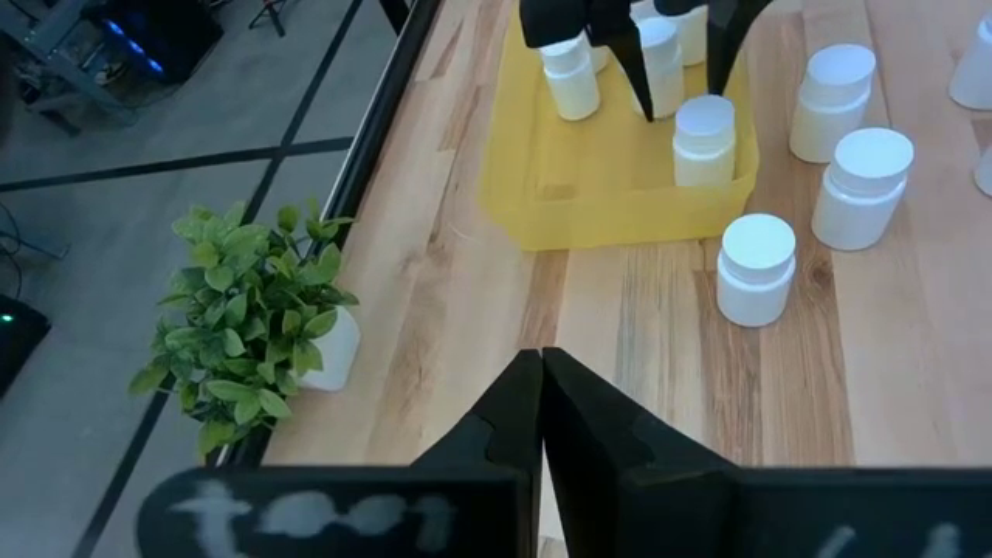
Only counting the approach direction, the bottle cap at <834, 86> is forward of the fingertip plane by 229 mm.
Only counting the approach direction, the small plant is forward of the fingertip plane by 200 mm.
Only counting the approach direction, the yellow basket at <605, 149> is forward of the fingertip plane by 347 mm.
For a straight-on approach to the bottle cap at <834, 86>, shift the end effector 192 mm right and 65 mm up.
